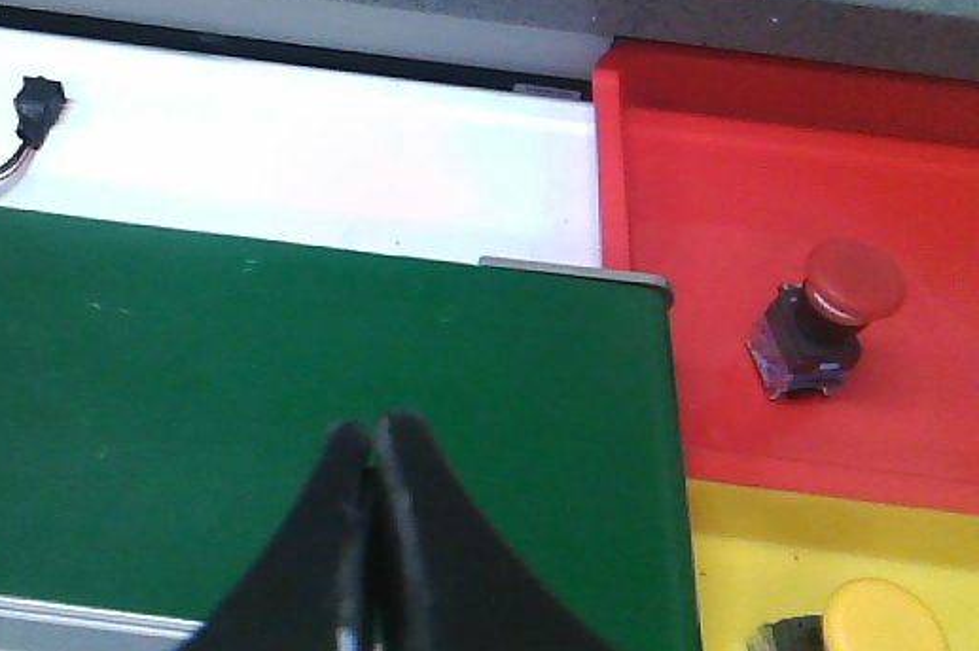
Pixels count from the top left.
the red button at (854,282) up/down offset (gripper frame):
down by 76mm
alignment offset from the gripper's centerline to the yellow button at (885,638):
right by 155mm, down by 145mm
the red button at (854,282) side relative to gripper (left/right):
right
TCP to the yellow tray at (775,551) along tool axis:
216mm
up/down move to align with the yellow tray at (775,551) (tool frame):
down by 183mm
